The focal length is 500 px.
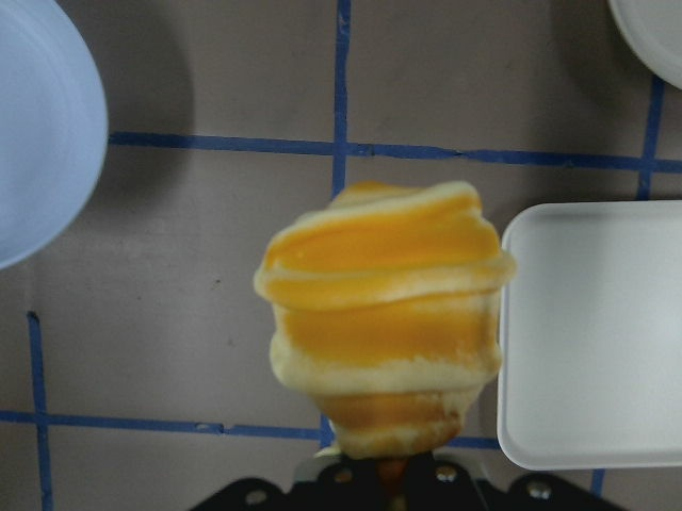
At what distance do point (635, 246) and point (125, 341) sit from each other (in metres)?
0.419

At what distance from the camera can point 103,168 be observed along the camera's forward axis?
38.6cm

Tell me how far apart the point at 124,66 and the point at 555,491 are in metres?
0.391

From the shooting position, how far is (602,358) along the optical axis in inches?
15.94

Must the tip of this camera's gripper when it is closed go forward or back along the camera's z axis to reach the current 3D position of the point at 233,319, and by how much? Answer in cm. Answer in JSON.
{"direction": "forward", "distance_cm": 24.7}

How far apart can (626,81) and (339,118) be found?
216mm

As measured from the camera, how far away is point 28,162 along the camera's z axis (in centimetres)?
38.3

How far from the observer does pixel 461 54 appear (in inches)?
14.46

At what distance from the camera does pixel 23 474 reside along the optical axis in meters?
0.435

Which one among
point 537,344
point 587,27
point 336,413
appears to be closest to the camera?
point 336,413

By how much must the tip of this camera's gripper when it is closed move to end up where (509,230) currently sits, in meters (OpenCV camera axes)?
(0.116, -0.077, 0.220)

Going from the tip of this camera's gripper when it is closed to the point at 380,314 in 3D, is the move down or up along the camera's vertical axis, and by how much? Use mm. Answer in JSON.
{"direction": "up", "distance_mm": 45}

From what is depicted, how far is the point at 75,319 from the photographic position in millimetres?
409

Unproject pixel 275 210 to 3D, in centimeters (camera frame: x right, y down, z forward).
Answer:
(-5.3, -3.6, 39.0)

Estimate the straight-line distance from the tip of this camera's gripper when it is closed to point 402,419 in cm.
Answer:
5.2

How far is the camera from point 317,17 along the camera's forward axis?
0.364 m

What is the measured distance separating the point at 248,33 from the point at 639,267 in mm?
352

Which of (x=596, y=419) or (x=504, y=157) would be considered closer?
(x=504, y=157)

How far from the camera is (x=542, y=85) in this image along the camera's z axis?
370 mm

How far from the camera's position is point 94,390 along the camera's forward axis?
0.420 meters

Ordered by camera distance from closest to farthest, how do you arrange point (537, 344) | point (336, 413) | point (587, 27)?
point (336, 413) → point (587, 27) → point (537, 344)

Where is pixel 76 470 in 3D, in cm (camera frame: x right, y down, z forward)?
(-23.5, 18.9, 43.4)

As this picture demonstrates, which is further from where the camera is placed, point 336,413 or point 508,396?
point 508,396

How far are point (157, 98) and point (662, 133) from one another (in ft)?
1.262

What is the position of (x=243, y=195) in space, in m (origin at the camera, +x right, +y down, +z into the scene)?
(-0.078, -0.047, 0.388)

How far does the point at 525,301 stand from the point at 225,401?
262 millimetres

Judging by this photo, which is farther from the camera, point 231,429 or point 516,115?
point 231,429
